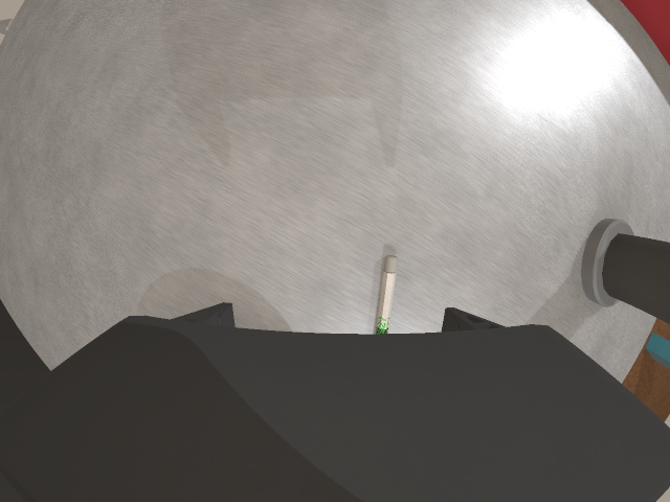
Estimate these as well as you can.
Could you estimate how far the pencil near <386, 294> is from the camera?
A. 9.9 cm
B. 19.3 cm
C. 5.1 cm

B.

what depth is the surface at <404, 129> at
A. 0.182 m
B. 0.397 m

A.

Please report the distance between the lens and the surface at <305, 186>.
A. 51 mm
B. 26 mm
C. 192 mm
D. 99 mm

C.

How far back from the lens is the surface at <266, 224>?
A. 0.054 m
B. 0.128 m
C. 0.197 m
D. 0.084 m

C.

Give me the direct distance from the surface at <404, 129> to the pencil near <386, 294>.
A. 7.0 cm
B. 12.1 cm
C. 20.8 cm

B.

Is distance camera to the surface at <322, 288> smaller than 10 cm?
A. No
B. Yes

A.

